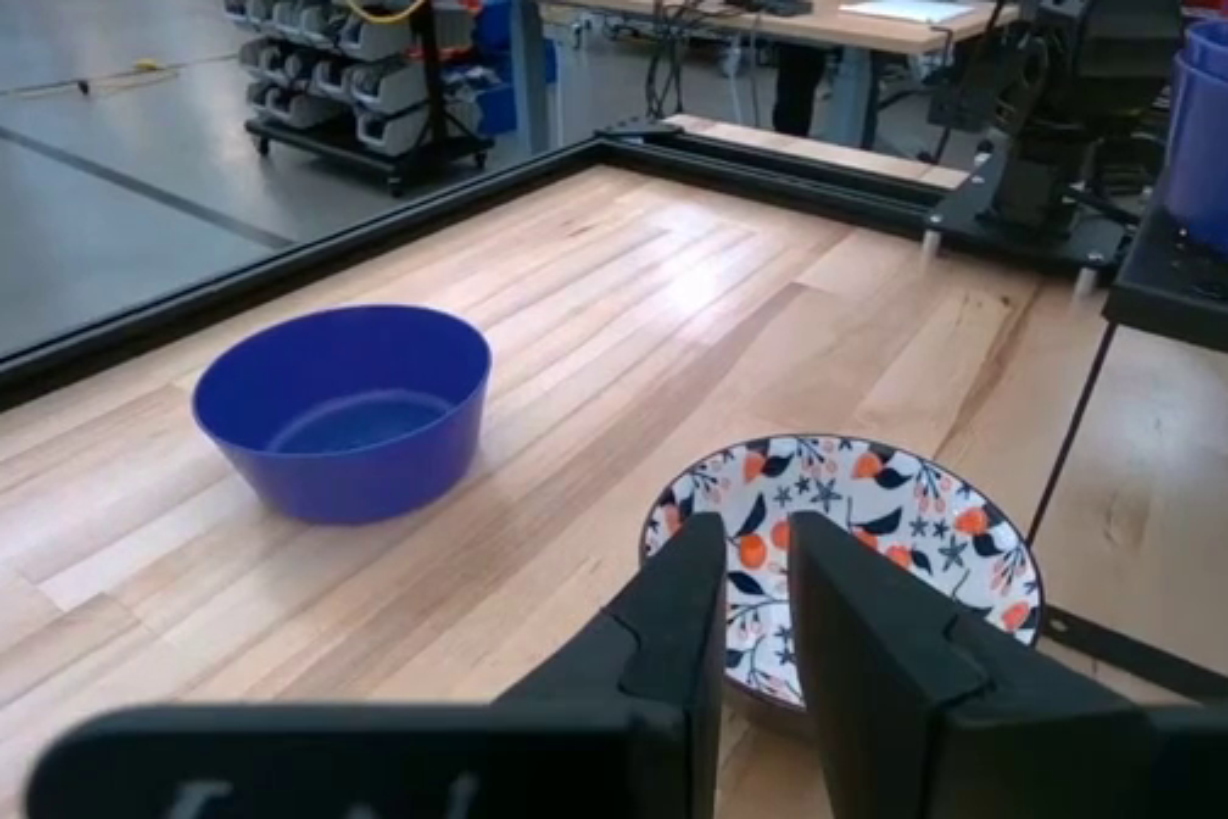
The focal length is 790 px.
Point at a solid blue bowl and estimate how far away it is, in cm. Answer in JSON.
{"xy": [337, 400], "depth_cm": 38.3}
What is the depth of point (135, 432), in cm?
36.7
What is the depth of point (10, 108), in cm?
370.5
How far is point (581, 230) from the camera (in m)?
0.58
